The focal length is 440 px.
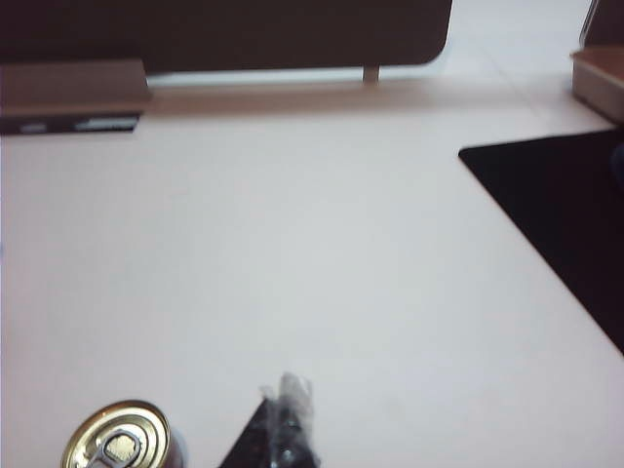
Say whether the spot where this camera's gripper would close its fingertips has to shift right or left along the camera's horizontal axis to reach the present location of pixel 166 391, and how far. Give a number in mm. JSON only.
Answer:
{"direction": "left", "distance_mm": 91}

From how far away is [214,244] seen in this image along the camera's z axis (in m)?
0.404

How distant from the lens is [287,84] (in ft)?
2.225

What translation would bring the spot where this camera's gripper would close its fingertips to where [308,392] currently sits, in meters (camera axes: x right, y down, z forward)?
(0.003, 0.068, 0.197)

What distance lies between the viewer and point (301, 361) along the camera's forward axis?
12.22 inches

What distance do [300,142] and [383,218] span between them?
0.562 ft

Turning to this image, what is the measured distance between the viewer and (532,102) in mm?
611

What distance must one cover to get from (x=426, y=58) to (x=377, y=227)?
0.347 m

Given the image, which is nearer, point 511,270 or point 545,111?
point 511,270

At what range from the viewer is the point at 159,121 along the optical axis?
592mm

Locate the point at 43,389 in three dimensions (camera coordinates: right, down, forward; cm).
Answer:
(-18.3, 10.5, 29.7)

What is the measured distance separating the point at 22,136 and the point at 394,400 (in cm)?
56.0

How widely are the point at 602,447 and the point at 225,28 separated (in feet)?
1.988

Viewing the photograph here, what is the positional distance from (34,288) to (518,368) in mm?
379

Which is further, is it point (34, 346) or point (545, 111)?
point (545, 111)

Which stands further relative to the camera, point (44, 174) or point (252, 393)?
point (44, 174)

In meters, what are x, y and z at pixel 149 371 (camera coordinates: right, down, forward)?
(-0.115, 0.096, 0.306)

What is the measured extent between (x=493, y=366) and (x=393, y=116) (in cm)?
37.6

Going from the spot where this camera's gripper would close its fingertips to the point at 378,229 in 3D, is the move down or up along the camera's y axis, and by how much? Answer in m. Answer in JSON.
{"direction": "up", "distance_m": 0.040}

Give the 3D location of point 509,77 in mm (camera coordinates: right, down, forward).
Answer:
(292, -236, 677)

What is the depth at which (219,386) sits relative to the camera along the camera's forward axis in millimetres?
297

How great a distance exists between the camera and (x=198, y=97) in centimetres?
64.4

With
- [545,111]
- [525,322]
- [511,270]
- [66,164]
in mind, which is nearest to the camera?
[525,322]

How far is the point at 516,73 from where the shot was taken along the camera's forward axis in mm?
690

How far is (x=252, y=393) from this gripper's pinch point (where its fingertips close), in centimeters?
21.1

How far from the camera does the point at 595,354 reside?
1.020 ft

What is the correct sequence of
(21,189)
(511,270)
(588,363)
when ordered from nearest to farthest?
(588,363), (511,270), (21,189)
